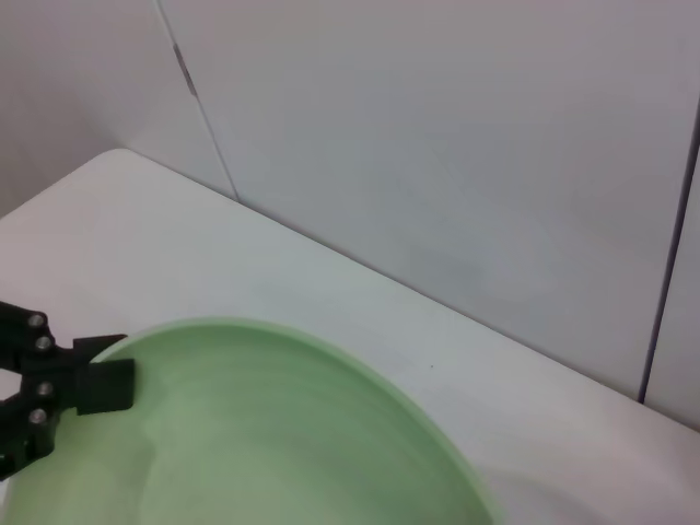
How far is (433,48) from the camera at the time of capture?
0.36m

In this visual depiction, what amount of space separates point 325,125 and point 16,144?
79.6cm

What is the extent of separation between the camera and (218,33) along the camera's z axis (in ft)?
1.62

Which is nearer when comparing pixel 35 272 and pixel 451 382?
pixel 451 382

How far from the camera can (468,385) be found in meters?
0.46

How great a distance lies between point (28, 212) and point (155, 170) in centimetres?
14.0

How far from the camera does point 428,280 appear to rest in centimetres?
51.3

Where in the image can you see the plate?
[241, 438]

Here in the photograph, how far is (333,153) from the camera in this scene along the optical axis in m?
0.49

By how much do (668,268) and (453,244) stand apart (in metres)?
0.15

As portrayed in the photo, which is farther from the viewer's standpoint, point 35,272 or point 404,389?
point 35,272

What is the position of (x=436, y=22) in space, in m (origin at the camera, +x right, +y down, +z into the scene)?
(0.041, -0.126, 0.347)

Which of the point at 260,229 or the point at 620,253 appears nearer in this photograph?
the point at 620,253

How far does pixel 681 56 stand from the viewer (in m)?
0.27

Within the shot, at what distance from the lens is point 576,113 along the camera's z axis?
324 mm

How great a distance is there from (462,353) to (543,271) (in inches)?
3.84

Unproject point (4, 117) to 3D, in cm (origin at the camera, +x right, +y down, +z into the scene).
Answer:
(-53.2, -22.1, 101.0)

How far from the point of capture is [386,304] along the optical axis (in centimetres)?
52.8
